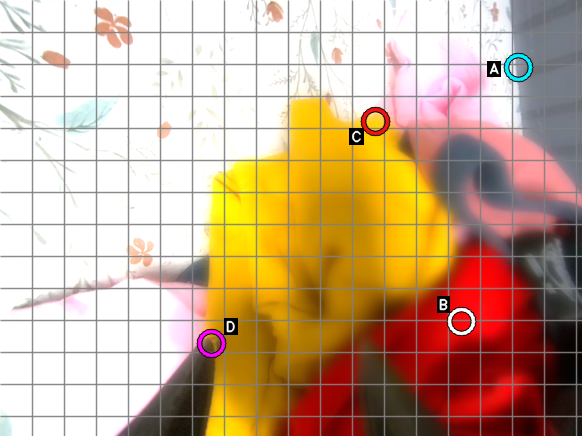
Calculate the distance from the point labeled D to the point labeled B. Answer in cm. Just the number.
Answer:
11.6
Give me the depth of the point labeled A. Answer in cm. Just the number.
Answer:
35.2
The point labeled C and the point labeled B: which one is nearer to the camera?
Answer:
point labeled B
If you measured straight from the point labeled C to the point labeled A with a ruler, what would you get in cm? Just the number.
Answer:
34.4
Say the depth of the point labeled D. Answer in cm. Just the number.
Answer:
8.7
